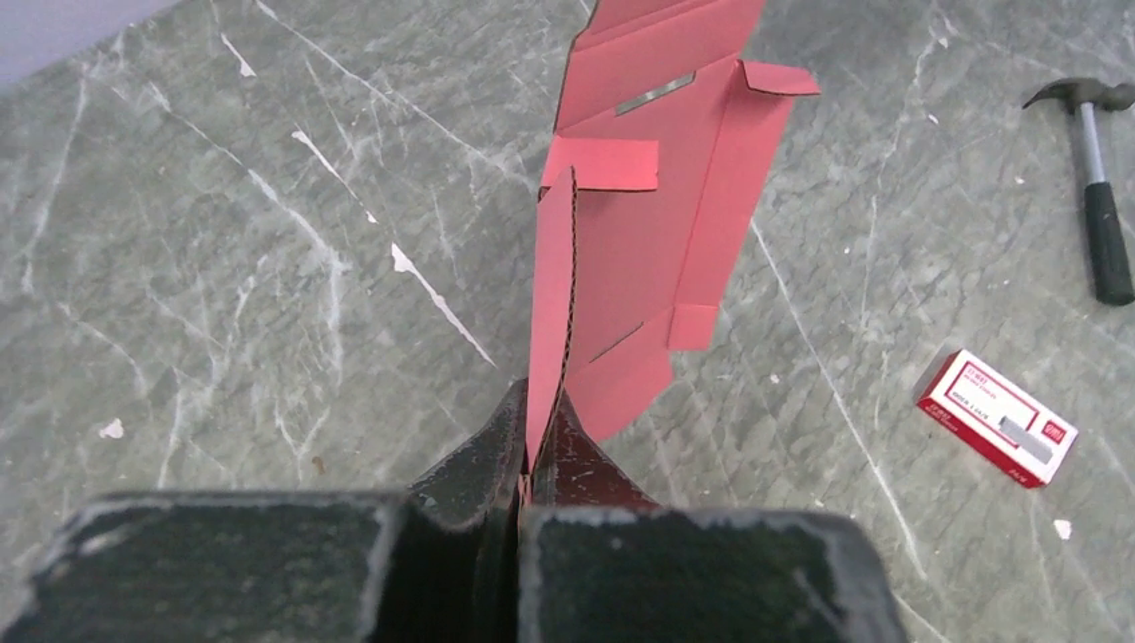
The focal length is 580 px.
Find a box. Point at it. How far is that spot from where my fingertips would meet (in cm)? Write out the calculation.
Where the fingertips would meet: pixel (542, 393), depth ≈ 14.9 cm
Box: pixel (1015, 432), depth ≈ 29.9 cm
Forward = object depth − fingertip depth = 29.9 − 14.9 = 15.0 cm
Right of the fingertips ≈ 24.1 cm
Down from the fingertips ≈ 3.8 cm
Distance = √(forward² + right² + down²) = √(15.0² + 24.1² + 3.8²) = 28.6 cm
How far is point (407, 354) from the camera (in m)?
0.326
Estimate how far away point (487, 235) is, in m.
0.355
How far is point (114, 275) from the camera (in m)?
0.342
